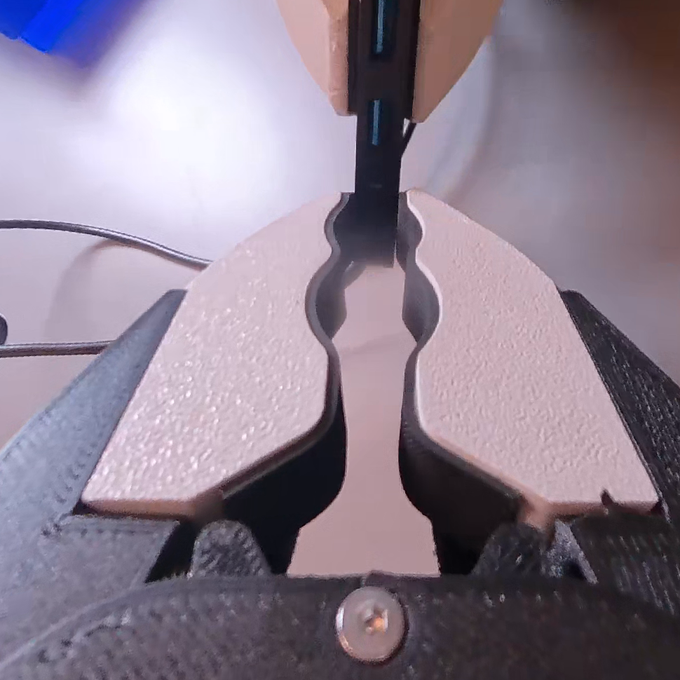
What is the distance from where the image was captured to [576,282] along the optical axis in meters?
0.178

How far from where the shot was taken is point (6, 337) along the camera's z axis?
285 mm

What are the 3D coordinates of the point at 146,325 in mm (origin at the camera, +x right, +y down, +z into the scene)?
(-30, -4, 91)

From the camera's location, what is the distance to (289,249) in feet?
0.342

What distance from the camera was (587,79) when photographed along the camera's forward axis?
0.618 ft

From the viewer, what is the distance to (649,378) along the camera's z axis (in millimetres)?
79

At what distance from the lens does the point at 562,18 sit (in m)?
0.197

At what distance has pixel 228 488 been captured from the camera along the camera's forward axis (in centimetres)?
7.0

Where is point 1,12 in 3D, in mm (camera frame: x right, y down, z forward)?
(-185, -181, 293)

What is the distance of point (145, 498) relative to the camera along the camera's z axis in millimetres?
70

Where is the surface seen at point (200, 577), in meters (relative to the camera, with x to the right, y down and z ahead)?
(-0.013, 0.022, 0.061)

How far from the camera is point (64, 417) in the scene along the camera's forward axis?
7.8 cm
